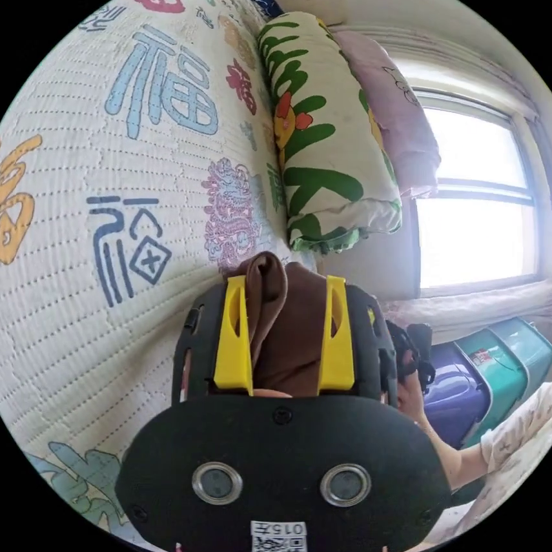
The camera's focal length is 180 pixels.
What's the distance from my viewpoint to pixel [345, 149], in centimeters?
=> 33.7 cm.
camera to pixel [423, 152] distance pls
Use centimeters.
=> 34.6 cm.
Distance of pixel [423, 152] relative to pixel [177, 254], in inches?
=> 26.1 in.
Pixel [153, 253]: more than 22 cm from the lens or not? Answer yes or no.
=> No.
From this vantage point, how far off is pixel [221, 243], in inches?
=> 8.9 in.
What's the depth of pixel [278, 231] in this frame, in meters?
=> 0.403 m.
